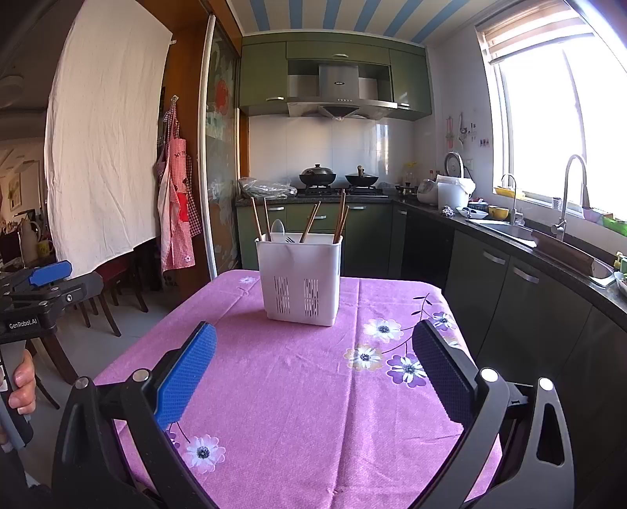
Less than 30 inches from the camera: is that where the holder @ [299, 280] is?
yes
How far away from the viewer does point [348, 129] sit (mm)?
about 2136 millimetres
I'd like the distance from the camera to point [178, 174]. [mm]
about 1157 millimetres
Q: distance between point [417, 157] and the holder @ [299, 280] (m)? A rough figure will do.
about 2.33 metres
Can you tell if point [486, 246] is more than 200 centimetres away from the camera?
no
